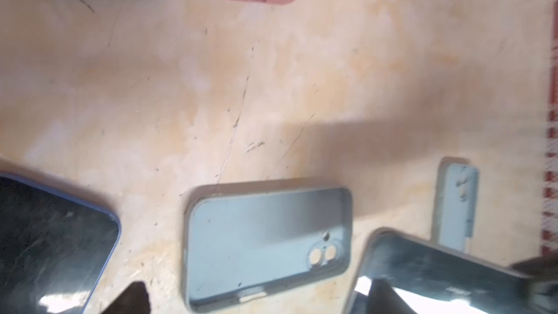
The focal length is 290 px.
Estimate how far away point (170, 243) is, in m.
0.190
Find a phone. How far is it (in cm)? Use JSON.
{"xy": [465, 293], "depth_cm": 16.9}
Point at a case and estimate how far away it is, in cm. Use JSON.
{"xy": [263, 242], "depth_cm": 22.5}
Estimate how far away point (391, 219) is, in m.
0.304
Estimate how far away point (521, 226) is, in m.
0.477
